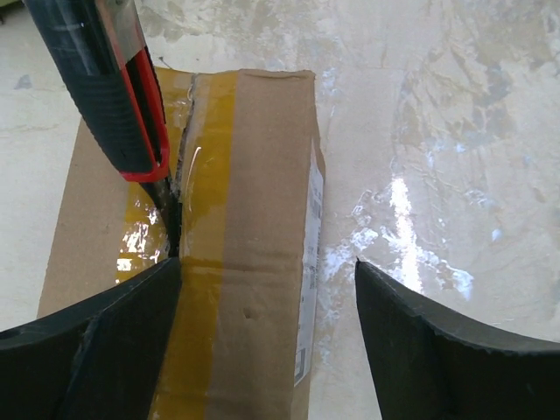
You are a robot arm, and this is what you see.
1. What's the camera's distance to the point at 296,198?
14.6 cm
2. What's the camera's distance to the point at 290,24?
32.6 cm
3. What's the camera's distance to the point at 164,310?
12.8 cm
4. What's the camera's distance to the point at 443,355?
6.9 cm
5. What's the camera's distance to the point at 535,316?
25.5 cm
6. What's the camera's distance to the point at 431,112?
29.7 cm
